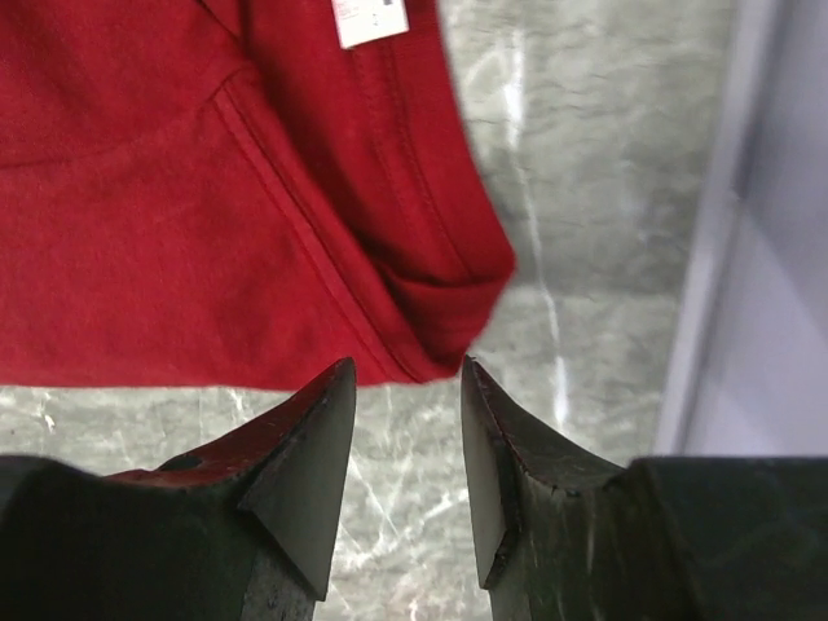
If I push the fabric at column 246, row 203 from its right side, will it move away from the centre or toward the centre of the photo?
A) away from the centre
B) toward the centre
A)
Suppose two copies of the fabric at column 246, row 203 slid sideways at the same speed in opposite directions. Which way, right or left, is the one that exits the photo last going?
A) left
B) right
B)
